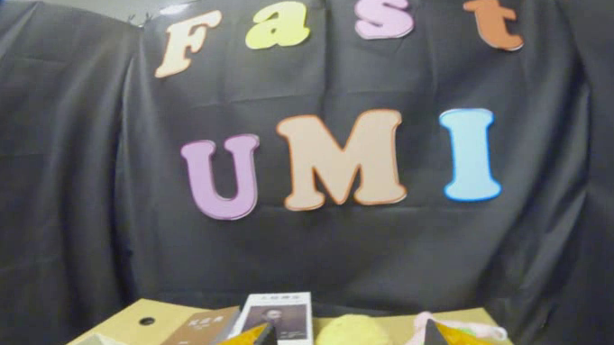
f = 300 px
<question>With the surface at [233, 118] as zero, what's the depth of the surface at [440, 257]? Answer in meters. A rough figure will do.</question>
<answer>approx. -0.20 meters</answer>
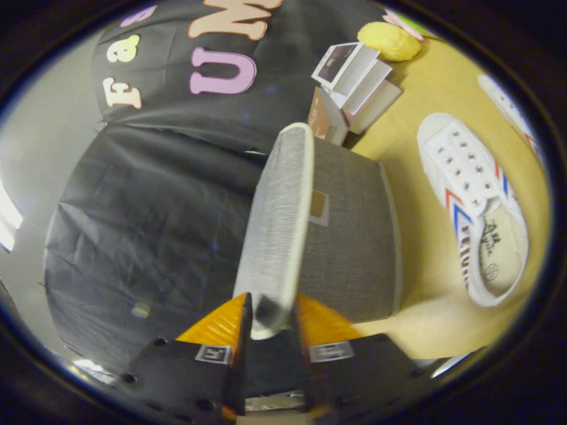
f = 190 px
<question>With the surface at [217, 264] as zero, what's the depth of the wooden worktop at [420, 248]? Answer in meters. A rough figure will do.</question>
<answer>approx. -0.66 meters</answer>
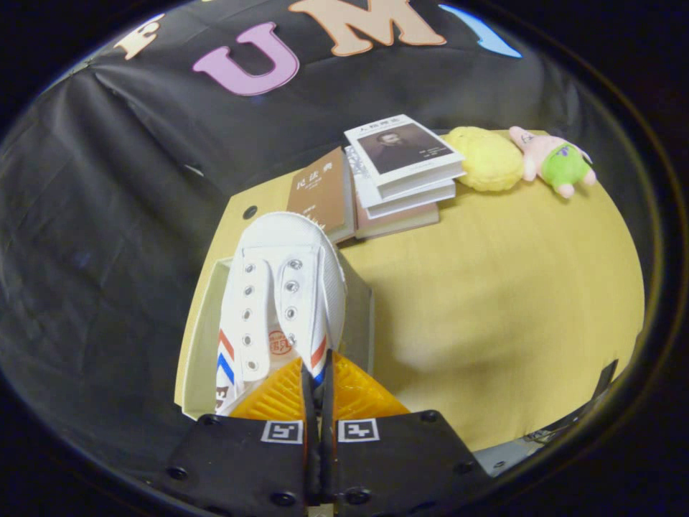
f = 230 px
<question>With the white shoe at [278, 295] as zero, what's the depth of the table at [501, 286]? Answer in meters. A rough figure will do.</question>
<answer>approx. 0.16 meters</answer>
